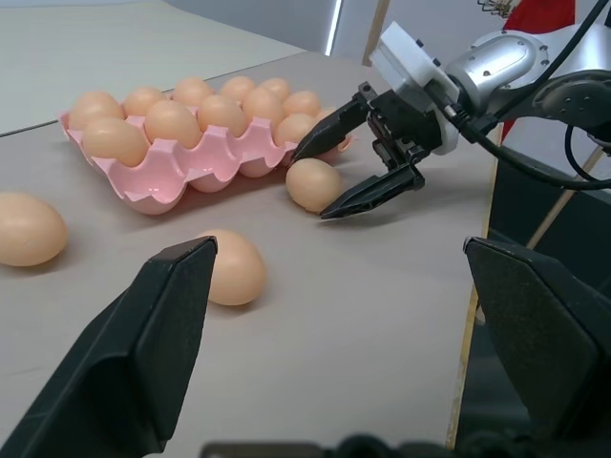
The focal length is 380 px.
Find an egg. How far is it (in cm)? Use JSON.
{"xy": [32, 229], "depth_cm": 19.5}
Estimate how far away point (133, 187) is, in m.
0.258
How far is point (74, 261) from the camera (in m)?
0.216
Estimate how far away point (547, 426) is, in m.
0.069
